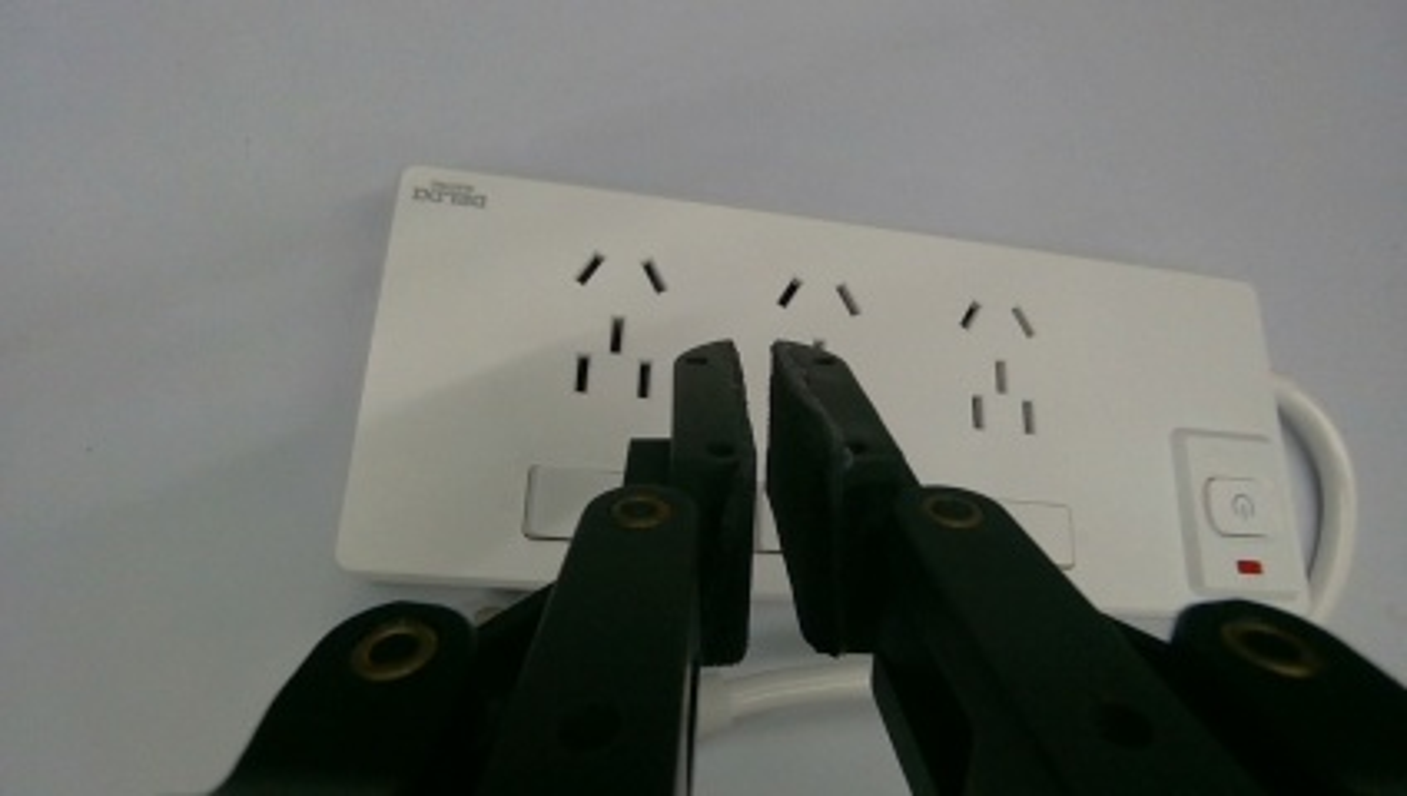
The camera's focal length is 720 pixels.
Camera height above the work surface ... 16.7 cm.
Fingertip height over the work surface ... 6.3 cm.
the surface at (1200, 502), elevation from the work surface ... 2.7 cm.
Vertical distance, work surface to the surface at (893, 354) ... 2.4 cm.
